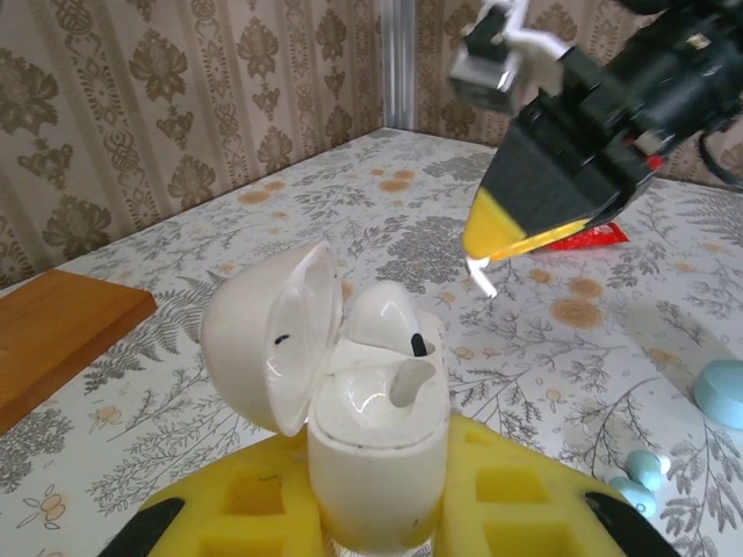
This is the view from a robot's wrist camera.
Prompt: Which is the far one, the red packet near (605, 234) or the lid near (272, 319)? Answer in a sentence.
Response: Between the red packet near (605, 234) and the lid near (272, 319), the more distant from the lens is the red packet.

